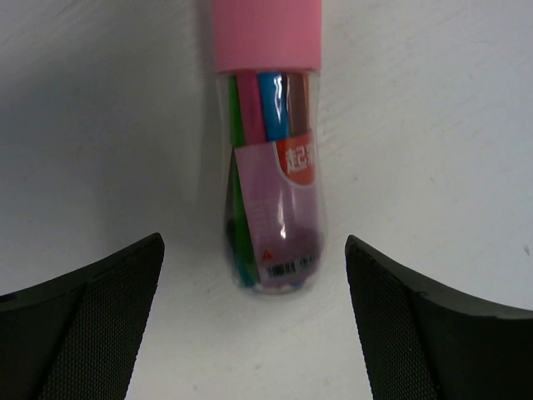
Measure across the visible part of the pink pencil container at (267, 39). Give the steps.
Actual size ≈ 3.8 cm
Opposite edges: (223, 147), (316, 145)
Size in the image = sqrt((316 - 223)^2 + (147 - 145)^2) = 93 px
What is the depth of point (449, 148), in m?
0.184
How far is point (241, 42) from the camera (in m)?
0.110
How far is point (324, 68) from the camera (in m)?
0.155
